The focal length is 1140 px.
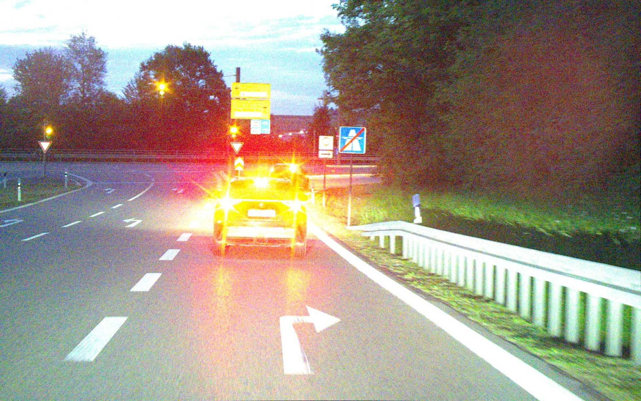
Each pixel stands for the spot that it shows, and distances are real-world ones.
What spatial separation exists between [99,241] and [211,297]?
12600mm

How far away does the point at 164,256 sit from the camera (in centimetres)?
2254

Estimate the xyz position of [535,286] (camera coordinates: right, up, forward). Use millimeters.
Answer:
(2597, -1068, 13689)

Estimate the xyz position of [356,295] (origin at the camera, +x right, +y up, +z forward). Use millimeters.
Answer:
(523, -1352, 15804)

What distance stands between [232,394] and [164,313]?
5.02 m

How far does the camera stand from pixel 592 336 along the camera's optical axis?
513 inches

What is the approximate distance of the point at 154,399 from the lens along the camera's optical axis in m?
7.97

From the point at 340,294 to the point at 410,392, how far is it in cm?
750

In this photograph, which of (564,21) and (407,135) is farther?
(407,135)

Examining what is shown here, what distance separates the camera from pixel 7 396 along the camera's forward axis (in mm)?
8057

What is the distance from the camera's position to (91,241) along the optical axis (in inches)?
1067

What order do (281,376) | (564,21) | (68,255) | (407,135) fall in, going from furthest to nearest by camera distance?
(407,135) > (68,255) > (564,21) > (281,376)

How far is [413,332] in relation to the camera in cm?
1181

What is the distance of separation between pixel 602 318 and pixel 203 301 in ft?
16.2

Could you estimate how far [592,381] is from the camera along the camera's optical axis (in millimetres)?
8851

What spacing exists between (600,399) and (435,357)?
2.20 meters

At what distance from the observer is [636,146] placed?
1841 cm

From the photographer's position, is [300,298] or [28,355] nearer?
[28,355]

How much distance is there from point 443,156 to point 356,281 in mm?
19652

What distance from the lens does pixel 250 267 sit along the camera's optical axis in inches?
799

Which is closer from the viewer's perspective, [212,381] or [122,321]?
[212,381]

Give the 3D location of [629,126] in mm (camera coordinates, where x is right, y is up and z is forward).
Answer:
(4944, 1105, 18204)

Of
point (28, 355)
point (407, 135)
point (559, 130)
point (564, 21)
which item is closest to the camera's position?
point (28, 355)
